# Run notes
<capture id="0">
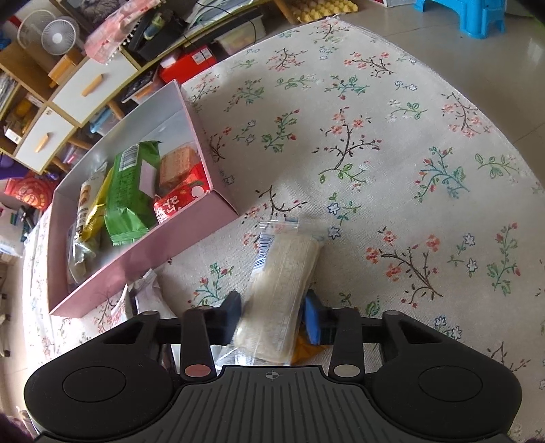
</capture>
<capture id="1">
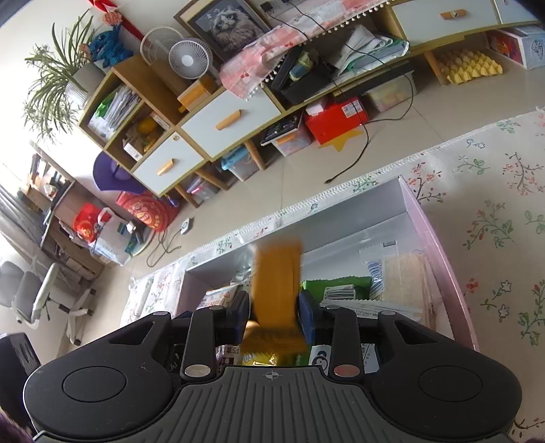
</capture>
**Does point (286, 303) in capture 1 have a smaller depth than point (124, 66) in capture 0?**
yep

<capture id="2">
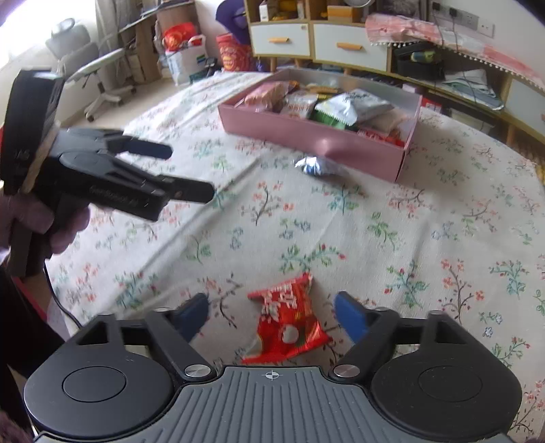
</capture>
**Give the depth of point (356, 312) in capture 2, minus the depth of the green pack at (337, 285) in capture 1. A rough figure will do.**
-7 cm

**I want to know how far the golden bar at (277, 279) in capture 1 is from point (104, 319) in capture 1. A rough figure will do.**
185 cm

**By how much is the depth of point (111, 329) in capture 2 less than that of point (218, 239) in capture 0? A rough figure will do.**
14 cm

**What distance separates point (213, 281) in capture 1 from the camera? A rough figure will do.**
29 cm

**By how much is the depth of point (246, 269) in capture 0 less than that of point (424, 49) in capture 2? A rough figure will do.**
49 cm

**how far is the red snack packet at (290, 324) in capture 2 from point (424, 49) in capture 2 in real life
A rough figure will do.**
112 cm

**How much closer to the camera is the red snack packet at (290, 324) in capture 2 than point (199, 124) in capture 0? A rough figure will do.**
9 cm

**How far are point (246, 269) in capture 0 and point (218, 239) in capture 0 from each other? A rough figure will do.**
4 cm

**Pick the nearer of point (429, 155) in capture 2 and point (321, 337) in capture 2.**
point (321, 337) in capture 2

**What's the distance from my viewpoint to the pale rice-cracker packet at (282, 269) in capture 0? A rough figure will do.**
14 cm

